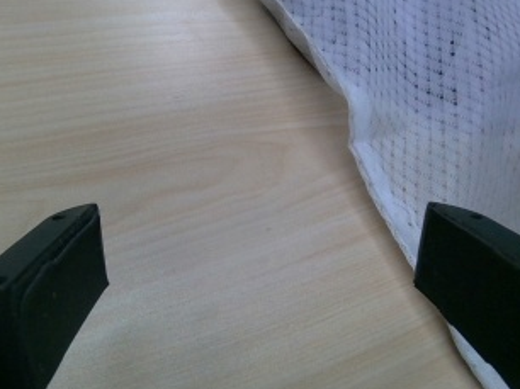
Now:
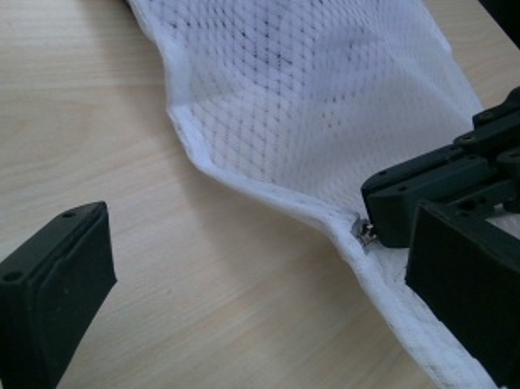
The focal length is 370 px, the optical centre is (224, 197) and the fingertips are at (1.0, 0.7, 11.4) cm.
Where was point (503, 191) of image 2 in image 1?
out of view
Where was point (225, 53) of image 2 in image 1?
[397, 94]
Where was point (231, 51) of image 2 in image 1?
[403, 91]
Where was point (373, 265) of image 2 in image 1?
out of view
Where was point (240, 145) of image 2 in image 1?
[418, 178]
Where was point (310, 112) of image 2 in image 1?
[489, 145]
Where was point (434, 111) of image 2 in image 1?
out of view
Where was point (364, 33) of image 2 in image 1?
out of view
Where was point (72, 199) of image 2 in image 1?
[277, 223]
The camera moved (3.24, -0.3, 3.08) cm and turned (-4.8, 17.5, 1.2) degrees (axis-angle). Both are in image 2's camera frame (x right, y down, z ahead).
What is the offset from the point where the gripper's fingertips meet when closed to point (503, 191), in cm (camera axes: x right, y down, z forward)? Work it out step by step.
Match in image 1: out of view, so can't triangulate
Depth by eye ≈ 12.5 cm
Right of the camera = (x - centre x) * depth / focal length = (503 - 224) * 12.5 / 370 = 9.4 cm
Down from the camera = (y - centre y) * depth / focal length = (191 - 197) * 12.5 / 370 = -0.2 cm
Offset = (right, down, depth) - fingertips = (9.4, -0.2, 12.5) - (1.0, 0.7, 11.4) = (8.4, -0.9, 1.1) cm
Is that point where the fingertips would close? no
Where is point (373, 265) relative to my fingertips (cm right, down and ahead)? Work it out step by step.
Match in image 1: out of view, so can't triangulate
Depth by eye ≈ 14.7 cm
Right of the camera = (x - centre x) * depth / focal length = (373 - 224) * 14.7 / 370 = 5.9 cm
Down from the camera = (y - centre y) * depth / focal length = (265 - 197) * 14.7 / 370 = 2.7 cm
Offset = (right, down, depth) - fingertips = (5.9, 2.7, 14.7) - (1.0, 0.7, 11.4) = (4.9, 2.0, 3.3) cm
Is that point where the fingertips would close? no
